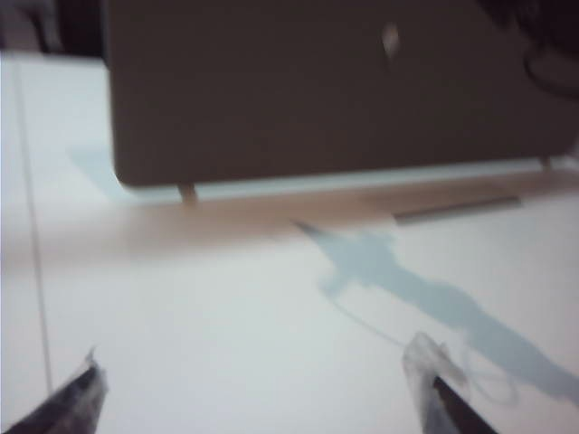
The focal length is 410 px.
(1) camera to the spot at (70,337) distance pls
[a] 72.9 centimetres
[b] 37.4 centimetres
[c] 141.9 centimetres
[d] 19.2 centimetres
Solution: b
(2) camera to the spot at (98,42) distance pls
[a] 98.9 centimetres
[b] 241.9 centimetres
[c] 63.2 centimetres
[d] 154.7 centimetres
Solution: b
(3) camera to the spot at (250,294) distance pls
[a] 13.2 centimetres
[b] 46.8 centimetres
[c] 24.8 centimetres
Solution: b
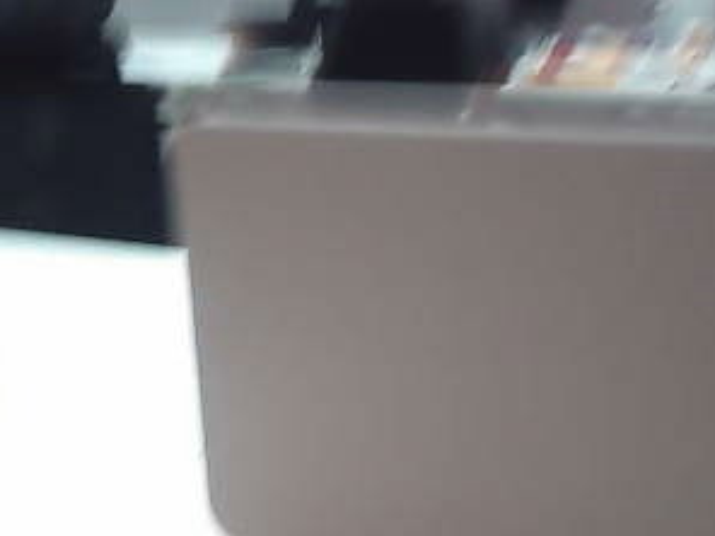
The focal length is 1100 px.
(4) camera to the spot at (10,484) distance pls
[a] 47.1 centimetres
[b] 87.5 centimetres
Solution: b
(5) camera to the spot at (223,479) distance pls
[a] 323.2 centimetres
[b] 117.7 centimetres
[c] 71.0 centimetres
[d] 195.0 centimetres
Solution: c
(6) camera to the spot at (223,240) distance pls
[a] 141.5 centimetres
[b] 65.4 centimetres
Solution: b
